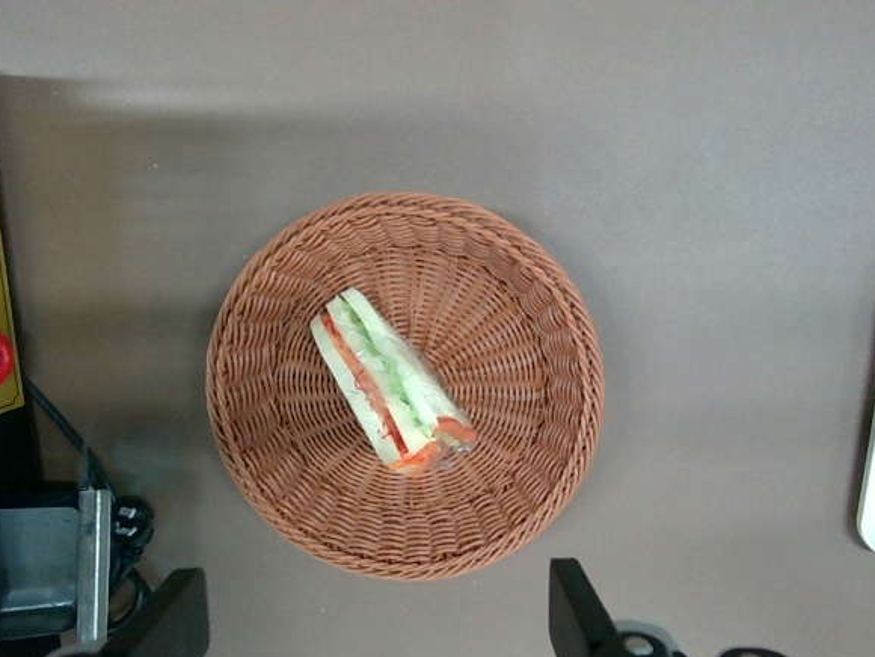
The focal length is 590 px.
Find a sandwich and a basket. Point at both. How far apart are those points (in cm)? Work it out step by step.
Sandwich: pixel (411, 422), depth ≈ 36.8 cm
Basket: pixel (475, 293), depth ≈ 45.3 cm
Difference across the image ≈ 10.1 cm
Depth difference = 45.3 - 36.8 = 8.5 cm
Distance = √(difference across the image² + depth difference²) = √(10.1² + 8.5²) = 13.2 cm
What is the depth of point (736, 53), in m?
0.434
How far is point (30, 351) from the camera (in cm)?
48.1
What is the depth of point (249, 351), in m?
0.443
